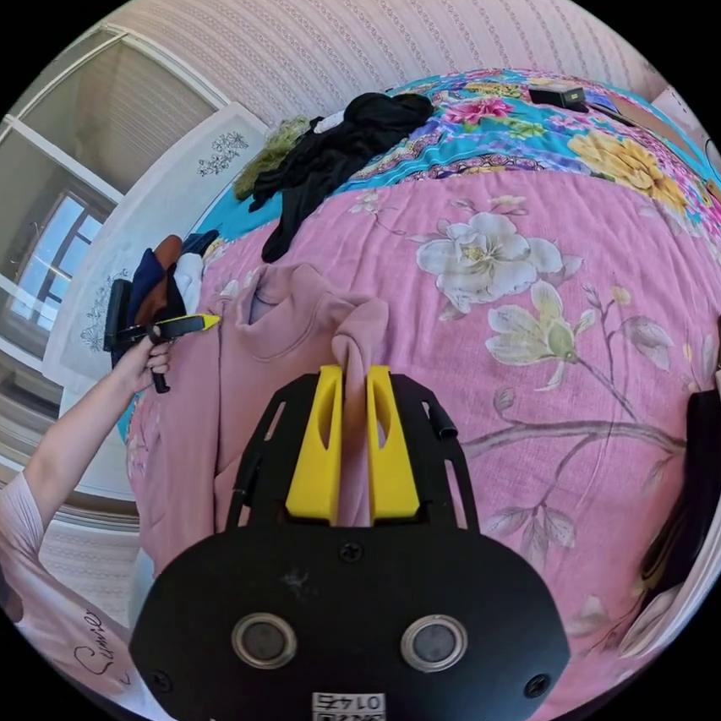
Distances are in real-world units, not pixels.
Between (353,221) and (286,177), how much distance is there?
14.93 inches

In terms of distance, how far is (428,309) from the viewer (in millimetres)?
182

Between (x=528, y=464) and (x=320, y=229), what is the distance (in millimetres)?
354

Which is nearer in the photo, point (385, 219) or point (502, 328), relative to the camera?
point (502, 328)

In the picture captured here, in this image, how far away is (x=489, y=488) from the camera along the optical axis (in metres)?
0.121

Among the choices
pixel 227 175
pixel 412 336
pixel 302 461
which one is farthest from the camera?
pixel 227 175

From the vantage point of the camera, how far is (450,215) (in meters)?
0.212

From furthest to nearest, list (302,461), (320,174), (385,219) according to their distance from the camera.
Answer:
(320,174) → (385,219) → (302,461)

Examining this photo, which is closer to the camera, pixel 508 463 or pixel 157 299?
pixel 508 463

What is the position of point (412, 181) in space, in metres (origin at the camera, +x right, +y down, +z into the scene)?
(0.077, -0.252, 0.278)

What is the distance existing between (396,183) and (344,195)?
0.089 m

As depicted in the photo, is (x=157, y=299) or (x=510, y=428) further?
(x=157, y=299)

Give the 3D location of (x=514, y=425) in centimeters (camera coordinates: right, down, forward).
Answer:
(9.5, 3.9, 12.6)

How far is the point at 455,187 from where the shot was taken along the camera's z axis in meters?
0.234

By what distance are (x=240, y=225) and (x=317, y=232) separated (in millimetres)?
446

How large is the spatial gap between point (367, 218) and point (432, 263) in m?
0.133

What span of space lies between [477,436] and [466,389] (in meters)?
0.032

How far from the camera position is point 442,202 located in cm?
22.8

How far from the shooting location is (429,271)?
194mm

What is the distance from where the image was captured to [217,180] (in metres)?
0.899

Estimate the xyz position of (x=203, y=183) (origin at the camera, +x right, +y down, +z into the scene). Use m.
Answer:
(-0.787, -0.912, 0.851)

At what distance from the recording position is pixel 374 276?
22.0 cm

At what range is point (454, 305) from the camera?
0.173 meters
